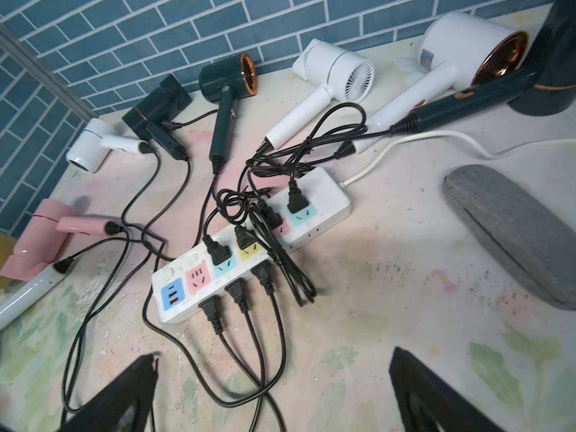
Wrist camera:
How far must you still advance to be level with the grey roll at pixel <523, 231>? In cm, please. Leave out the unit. 14.3
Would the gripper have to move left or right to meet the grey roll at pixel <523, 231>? right
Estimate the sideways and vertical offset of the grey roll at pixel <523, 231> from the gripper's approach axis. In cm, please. right 24.4, down 2.2
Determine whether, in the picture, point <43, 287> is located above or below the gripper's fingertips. above
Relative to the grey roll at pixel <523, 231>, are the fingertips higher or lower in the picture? lower
